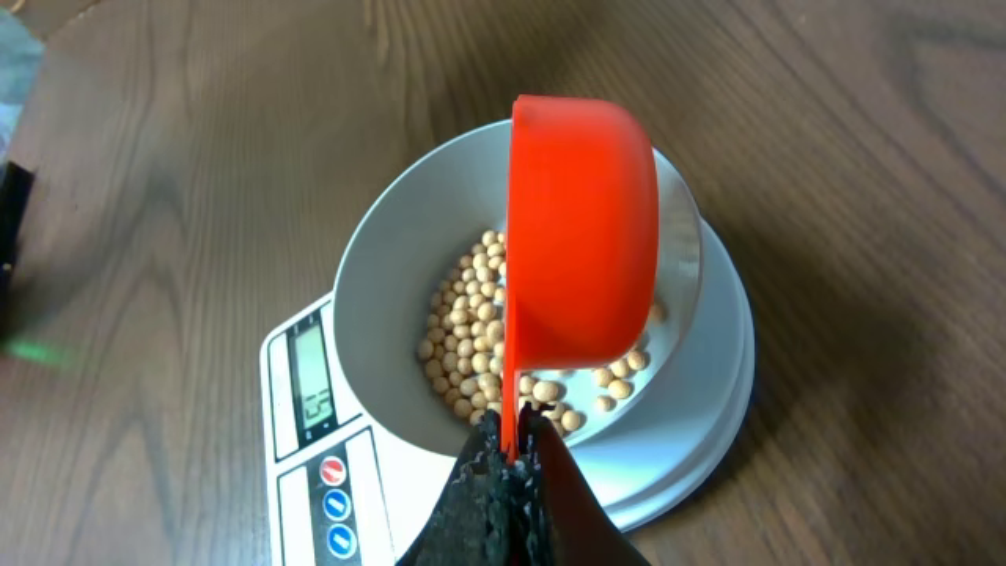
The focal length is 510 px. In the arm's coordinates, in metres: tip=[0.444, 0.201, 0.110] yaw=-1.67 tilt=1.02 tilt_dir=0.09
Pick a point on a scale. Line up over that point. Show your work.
Scale: at (354, 485)
Where the gripper would land: (591, 535)
Offset right in the image ≈ -0.094 m
Offset up in the image ≈ 0.019 m
Image right, in the arm's axes = (cos(yaw), sin(yaw)) = (cos(-1.67), sin(-1.67)) = (-0.099, -0.995)
Image up, in the arm's axes = (-sin(yaw), cos(yaw)) = (0.995, -0.099)
Move = offset right · image right + offset up · image up = -0.094 · (-0.099, -0.995) + 0.019 · (0.995, -0.099) = (0.028, 0.092) m
Goal = tip + move = (0.444, 0.201) + (0.028, 0.092) = (0.472, 0.293) m
Length of the move = √(0.028² + 0.092²) = 0.096 m
Already lined up (within 0.02 m)? 0.096 ≥ 0.02, so no
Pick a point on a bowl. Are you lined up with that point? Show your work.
Bowl: at (442, 203)
Where the gripper would land: (591, 535)
Offset right in the image ≈ -0.038 m
Offset up in the image ≈ 0.112 m
Image right, in the arm's axes = (cos(yaw), sin(yaw)) = (cos(-1.67), sin(-1.67)) = (-0.099, -0.995)
Image up, in the arm's axes = (-sin(yaw), cos(yaw)) = (0.995, -0.099)
Move = offset right · image right + offset up · image up = -0.038 · (-0.099, -0.995) + 0.112 · (0.995, -0.099) = (0.115, 0.027) m
Goal = tip + move = (0.444, 0.201) + (0.115, 0.027) = (0.559, 0.228) m
Length of the move = √(0.115² + 0.027²) = 0.118 m
Lined up (within 0.02 m)? 0.118 ≥ 0.02, so no
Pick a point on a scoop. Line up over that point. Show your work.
Scoop: at (582, 198)
Where the gripper would land: (591, 535)
Offset right in the image ≈ 0.023 m
Offset up in the image ≈ 0.044 m
Image right, in the arm's axes = (cos(yaw), sin(yaw)) = (cos(-1.67), sin(-1.67)) = (-0.099, -0.995)
Image up, in the arm's axes = (-sin(yaw), cos(yaw)) = (0.995, -0.099)
Move = offset right · image right + offset up · image up = 0.023 · (-0.099, -0.995) + 0.044 · (0.995, -0.099) = (0.042, -0.027) m
Goal = tip + move = (0.444, 0.201) + (0.042, -0.027) = (0.486, 0.174) m
Length of the move = √(0.042² + (-0.027)²) = 0.050 m
Already lined up (within 0.02 m)? 0.050 ≥ 0.02, so no
